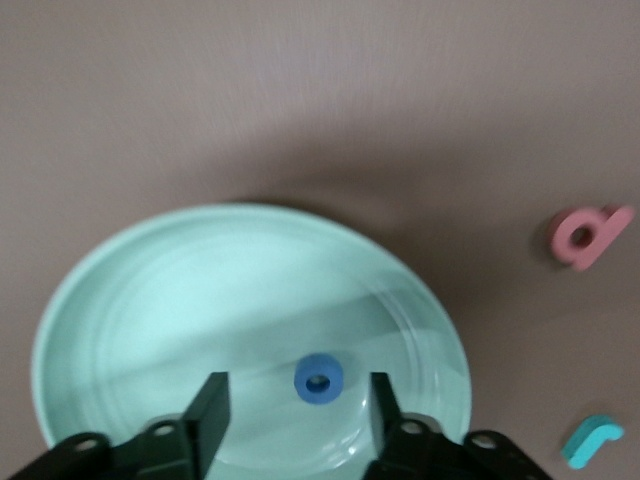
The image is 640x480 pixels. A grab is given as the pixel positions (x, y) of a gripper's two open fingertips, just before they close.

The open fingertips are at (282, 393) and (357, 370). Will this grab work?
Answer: Yes

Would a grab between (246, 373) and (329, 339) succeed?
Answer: No

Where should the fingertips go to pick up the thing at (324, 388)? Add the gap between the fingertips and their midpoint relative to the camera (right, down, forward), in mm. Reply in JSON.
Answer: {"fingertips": [[272, 375], [365, 379]], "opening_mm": 46, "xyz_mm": [-2, 66, 190]}

